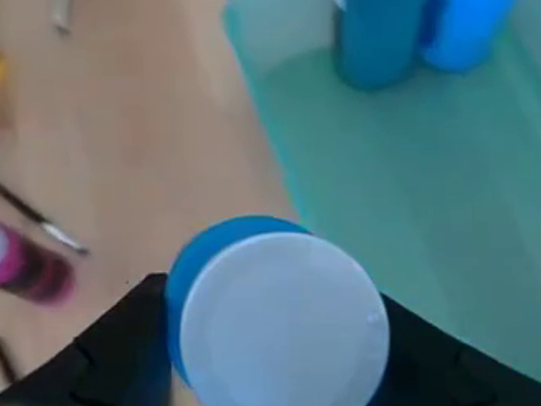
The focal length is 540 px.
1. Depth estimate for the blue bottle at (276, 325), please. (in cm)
The camera is separated from the blue bottle at (276, 325) by 6.3 cm.
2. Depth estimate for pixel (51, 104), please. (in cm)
The camera is separated from pixel (51, 104) by 37.6 cm.
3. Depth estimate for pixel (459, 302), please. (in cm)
The camera is separated from pixel (459, 302) by 30.3 cm.
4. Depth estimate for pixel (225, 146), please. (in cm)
The camera is separated from pixel (225, 146) by 35.0 cm.
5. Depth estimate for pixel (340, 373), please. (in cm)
The camera is separated from pixel (340, 373) by 6.4 cm.
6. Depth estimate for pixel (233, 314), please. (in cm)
The camera is separated from pixel (233, 314) by 6.3 cm.
